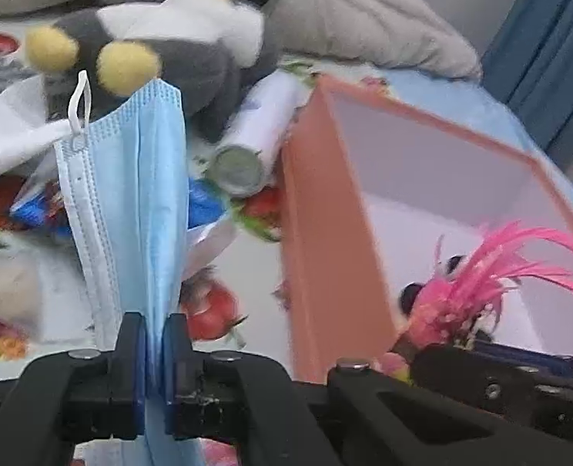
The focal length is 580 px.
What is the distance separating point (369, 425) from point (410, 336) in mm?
147

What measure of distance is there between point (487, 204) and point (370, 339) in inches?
15.79

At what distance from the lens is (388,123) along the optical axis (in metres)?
0.595

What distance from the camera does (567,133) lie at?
7.698 feet

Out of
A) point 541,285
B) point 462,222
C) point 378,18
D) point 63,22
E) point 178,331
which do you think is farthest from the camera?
point 378,18

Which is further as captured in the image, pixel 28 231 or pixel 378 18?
pixel 378 18

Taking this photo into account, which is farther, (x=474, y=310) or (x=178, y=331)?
(x=474, y=310)

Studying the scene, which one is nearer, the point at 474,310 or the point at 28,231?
the point at 474,310

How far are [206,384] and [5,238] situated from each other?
349 millimetres

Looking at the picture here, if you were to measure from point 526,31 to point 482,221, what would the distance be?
212.4cm

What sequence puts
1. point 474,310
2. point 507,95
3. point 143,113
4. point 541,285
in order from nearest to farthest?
point 143,113 → point 474,310 → point 541,285 → point 507,95

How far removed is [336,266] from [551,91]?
2.304 m

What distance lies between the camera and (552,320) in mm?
571

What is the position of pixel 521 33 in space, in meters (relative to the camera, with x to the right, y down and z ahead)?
(1.135, -0.881, 2.426)

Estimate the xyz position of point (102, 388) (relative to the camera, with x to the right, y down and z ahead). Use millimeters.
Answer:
(-32, 28, 96)

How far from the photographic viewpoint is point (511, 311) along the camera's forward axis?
0.605 meters

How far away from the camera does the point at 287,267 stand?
1.654 ft

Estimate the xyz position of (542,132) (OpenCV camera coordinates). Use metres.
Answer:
(1.175, -0.419, 2.395)

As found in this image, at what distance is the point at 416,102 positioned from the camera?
36.86 inches

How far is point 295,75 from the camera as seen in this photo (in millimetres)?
820

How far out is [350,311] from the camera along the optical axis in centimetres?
37.5

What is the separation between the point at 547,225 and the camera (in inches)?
24.14

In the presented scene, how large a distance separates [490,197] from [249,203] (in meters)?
0.309
